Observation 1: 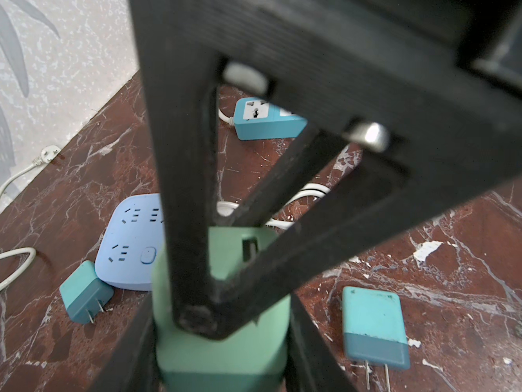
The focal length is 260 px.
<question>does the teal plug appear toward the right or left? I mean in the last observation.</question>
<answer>Left.</answer>
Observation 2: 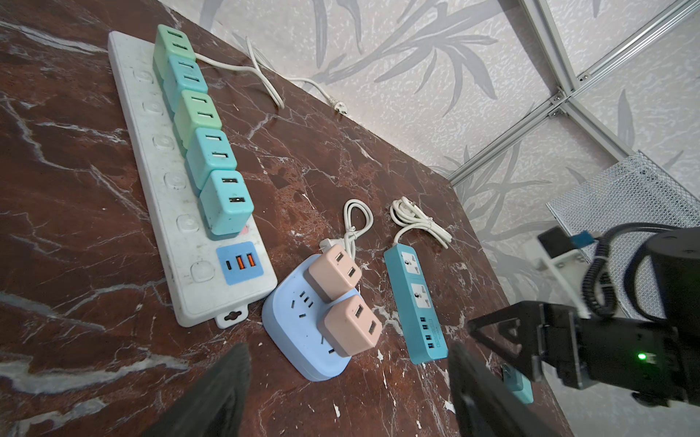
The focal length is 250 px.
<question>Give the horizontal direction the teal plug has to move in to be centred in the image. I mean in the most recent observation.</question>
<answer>Right.</answer>
